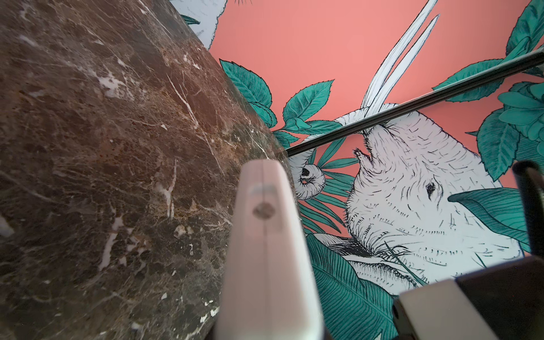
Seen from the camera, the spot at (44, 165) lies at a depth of 13 cm.
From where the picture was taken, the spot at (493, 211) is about 60 cm away.
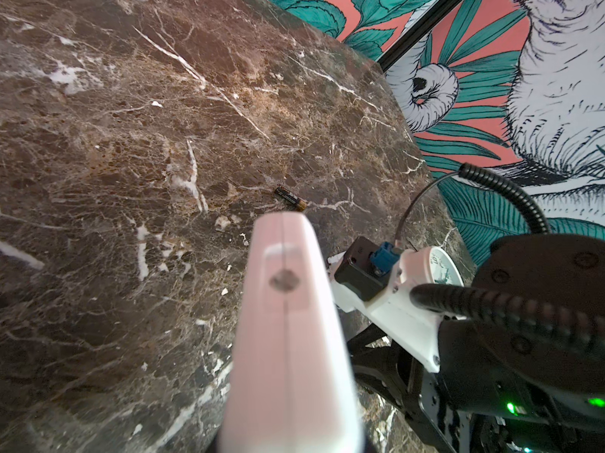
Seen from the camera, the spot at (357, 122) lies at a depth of 50 cm.
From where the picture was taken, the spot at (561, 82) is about 55 cm away.
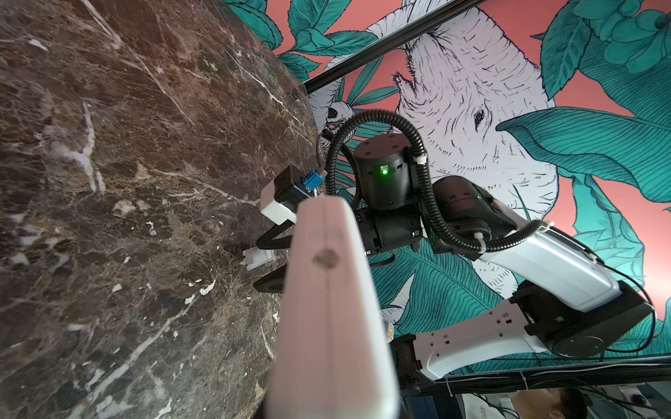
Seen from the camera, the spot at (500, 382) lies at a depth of 66 cm.
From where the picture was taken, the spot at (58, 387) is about 14 cm away.
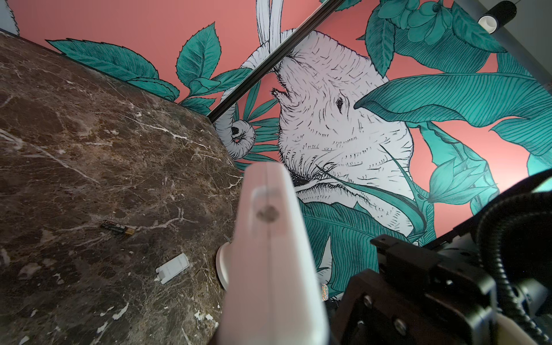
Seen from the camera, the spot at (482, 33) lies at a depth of 61 cm.
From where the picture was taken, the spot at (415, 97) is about 67 cm away.
